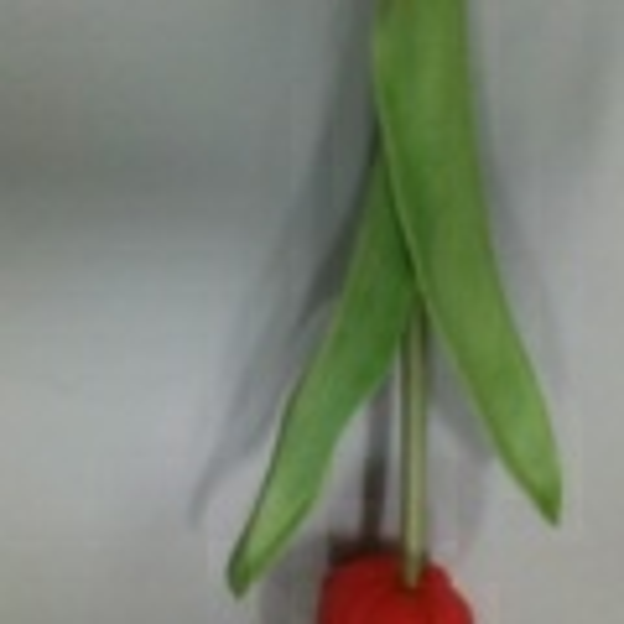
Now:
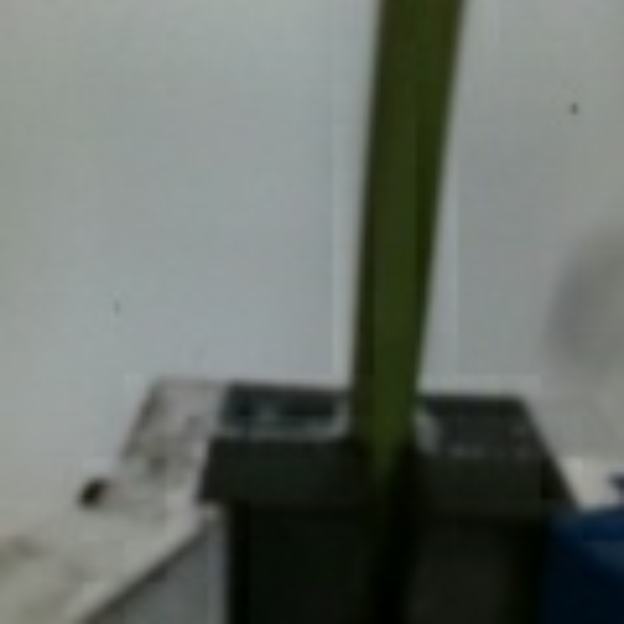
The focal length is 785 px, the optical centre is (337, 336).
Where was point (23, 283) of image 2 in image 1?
out of view
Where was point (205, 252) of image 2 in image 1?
out of view
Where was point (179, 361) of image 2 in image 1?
out of view
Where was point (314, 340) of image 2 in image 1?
out of view
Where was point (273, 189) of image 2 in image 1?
out of view
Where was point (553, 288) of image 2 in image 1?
out of view
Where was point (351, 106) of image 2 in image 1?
out of view
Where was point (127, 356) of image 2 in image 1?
out of view
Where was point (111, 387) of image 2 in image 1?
out of view
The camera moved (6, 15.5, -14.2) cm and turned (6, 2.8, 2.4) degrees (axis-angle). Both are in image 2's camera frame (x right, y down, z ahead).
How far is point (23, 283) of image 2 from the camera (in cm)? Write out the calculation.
Same point in image 1: out of view, so can't triangulate
Depth by eye ≈ 32.9 cm
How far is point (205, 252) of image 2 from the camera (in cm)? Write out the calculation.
Same point in image 1: out of view, so can't triangulate
Depth by eye ≈ 33.6 cm
